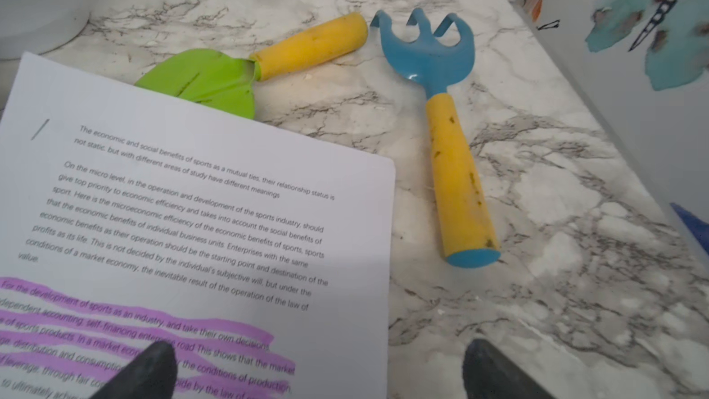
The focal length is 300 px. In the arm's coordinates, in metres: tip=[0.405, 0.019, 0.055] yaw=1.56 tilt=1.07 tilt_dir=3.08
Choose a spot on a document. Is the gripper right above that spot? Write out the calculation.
Document: pixel (154, 217)
Spot straight below the gripper: (303, 373)
Offset right in the image ≈ -0.081 m
Offset up in the image ≈ 0.065 m
Image right, in the arm's axes = (cos(yaw), sin(yaw)) = (cos(1.56), sin(1.56)) = (0.011, 1.000)
Image up, in the arm's axes = (-sin(yaw), cos(yaw)) = (-1.000, 0.011)
Move = offset right × image right + offset up × image up = -0.081 × (0.011, 1.000) + 0.065 × (-1.000, 0.011) = (-0.066, -0.080) m
Goal = tip + move = (0.405, 0.019) + (-0.066, -0.080) = (0.339, -0.061) m
Length of the move = √((-0.066)² + (-0.080)²) = 0.104 m
Lined up (within 0.02 m)? 0.104 ≥ 0.02, so no
